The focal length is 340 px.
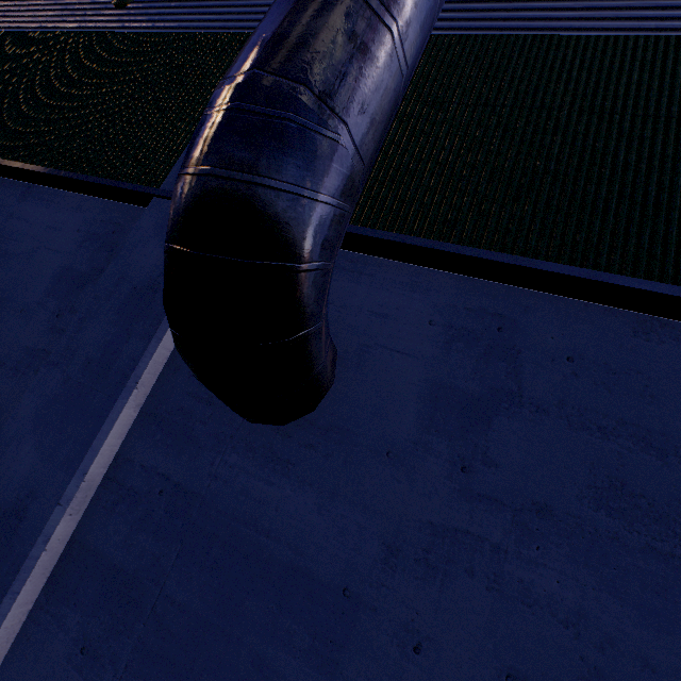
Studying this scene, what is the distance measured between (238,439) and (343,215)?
181 centimetres

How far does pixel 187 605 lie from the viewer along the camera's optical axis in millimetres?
2266

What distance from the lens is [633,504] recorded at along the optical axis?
2.01m

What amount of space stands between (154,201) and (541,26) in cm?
445

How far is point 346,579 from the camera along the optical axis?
7.05ft

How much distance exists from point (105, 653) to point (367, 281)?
126 inches

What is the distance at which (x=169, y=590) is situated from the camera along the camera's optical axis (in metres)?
2.32

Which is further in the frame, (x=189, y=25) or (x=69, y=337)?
(x=189, y=25)

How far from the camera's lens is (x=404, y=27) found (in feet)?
6.82

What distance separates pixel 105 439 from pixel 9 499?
800mm

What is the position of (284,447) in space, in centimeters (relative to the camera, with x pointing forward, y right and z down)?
(252, -41, 79)

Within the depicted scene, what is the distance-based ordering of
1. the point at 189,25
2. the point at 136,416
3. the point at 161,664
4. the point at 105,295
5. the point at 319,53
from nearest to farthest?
the point at 319,53 < the point at 161,664 < the point at 136,416 < the point at 105,295 < the point at 189,25

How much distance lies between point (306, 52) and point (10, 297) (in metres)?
4.03

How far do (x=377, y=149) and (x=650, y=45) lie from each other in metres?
3.30

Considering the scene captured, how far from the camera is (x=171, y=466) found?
2.63 meters

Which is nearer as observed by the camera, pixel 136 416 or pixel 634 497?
pixel 634 497

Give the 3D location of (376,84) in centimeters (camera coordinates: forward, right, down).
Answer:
(193, 20, -145)

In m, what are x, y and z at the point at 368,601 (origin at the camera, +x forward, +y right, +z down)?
(2.09, 0.17, 1.60)

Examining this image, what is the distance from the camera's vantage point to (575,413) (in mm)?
2240

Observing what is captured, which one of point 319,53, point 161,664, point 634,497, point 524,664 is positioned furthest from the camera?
point 161,664

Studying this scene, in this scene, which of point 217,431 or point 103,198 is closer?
point 217,431

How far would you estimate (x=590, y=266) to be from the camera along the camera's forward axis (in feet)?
8.45

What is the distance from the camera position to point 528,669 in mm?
1841
